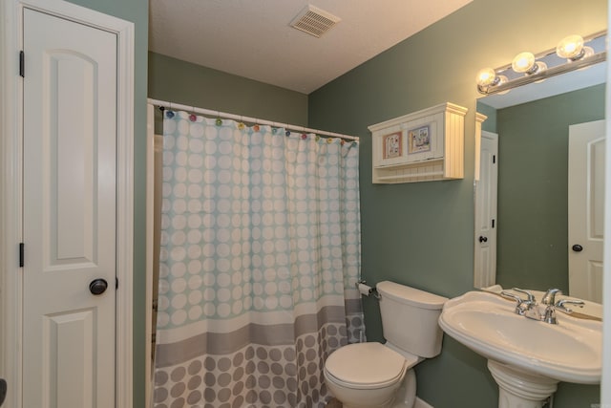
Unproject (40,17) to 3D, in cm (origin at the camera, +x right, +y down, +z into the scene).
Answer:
(-109, -76, 110)

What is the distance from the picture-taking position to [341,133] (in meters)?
2.38

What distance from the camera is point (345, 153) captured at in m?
2.16

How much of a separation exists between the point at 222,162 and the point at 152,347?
110 cm

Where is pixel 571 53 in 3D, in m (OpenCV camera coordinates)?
(1.14, -0.64, 1.15)

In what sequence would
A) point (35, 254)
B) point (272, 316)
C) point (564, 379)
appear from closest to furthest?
point (564, 379) < point (35, 254) < point (272, 316)

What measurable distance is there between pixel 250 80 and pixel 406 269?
82.1 inches

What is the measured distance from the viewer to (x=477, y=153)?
4.89 ft

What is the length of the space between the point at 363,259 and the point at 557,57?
5.31 ft

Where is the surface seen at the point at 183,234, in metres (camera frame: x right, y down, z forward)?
(-0.67, 0.17, 1.48)

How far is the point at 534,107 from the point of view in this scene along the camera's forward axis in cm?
131

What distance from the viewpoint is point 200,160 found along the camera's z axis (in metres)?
1.54

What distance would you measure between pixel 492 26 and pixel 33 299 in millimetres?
2502

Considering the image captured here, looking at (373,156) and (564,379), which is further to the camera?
(373,156)

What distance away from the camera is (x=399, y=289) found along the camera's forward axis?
174 cm

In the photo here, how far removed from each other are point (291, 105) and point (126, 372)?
2.40 metres

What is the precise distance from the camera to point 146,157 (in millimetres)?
1327

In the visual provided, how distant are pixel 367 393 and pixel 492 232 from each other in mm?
1062

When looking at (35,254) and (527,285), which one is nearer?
(35,254)

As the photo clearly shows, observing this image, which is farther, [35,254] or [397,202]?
[397,202]

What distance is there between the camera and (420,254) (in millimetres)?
1757

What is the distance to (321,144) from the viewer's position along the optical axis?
6.73 feet

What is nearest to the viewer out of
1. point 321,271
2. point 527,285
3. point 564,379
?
point 564,379
